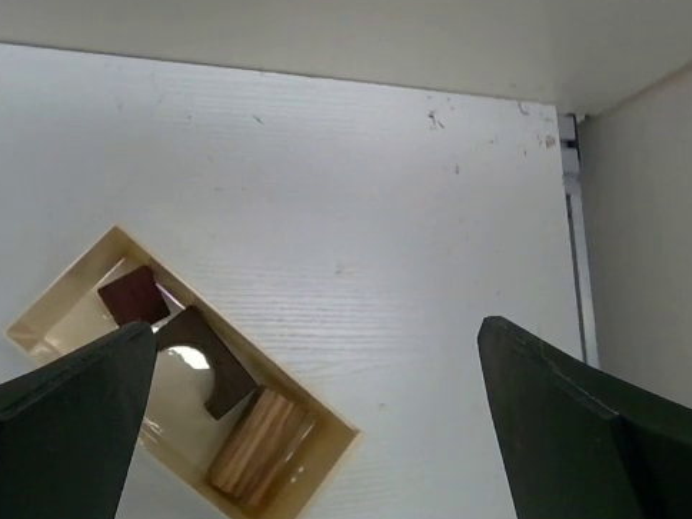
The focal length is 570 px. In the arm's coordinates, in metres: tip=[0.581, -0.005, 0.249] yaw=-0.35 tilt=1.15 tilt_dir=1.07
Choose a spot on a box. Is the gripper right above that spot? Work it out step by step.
Box: at (305, 476)
Spot straight below the gripper: (231, 372)
Error right in the image ≈ 0.041 m
Error up in the image ≈ -0.057 m
Image right, in the arm's axes = (cos(yaw), sin(yaw)) = (cos(-0.35), sin(-0.35)) = (0.939, -0.343)
Image up, in the arm's axes = (-sin(yaw), cos(yaw)) = (0.343, 0.939)
Move = error right × image right + error up × image up = 0.041 × (0.939, -0.343) + (-0.057) × (0.343, 0.939) = (0.019, -0.068) m
Goal = tip + move = (0.581, -0.005) + (0.019, -0.068) = (0.600, -0.073) m
Length of the move = √(0.019² + (-0.068)²) = 0.071 m
Lined up (within 0.02 m)? 0.071 ≥ 0.02, so no
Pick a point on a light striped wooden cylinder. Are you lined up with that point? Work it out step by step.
Light striped wooden cylinder: at (255, 443)
Spot straight below the gripper: (231, 372)
Error right in the image ≈ 0.014 m
Error up in the image ≈ -0.039 m
Image right, in the arm's axes = (cos(yaw), sin(yaw)) = (cos(-0.35), sin(-0.35)) = (0.939, -0.343)
Image up, in the arm's axes = (-sin(yaw), cos(yaw)) = (0.343, 0.939)
Move = error right × image right + error up × image up = 0.014 × (0.939, -0.343) + (-0.039) × (0.343, 0.939) = (0.000, -0.041) m
Goal = tip + move = (0.581, -0.005) + (0.000, -0.041) = (0.581, -0.046) m
Length of the move = √(0.000² + (-0.041)²) = 0.041 m
Lined up (within 0.02 m)? 0.041 ≥ 0.02, so no
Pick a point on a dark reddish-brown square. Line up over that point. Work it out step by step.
Dark reddish-brown square: at (133, 295)
Spot straight below the gripper: (231, 372)
Error right in the image ≈ -0.056 m
Error up in the image ≈ 0.043 m
Image right, in the arm's axes = (cos(yaw), sin(yaw)) = (cos(-0.35), sin(-0.35)) = (0.939, -0.343)
Image up, in the arm's axes = (-sin(yaw), cos(yaw)) = (0.343, 0.939)
Move = error right × image right + error up × image up = -0.056 × (0.939, -0.343) + 0.043 × (0.343, 0.939) = (-0.038, 0.060) m
Goal = tip + move = (0.581, -0.005) + (-0.038, 0.060) = (0.543, 0.055) m
Length of the move = √((-0.038)² + 0.060²) = 0.071 m
Lined up to begin with (within 0.02 m)? 0.071 ≥ 0.02, so no
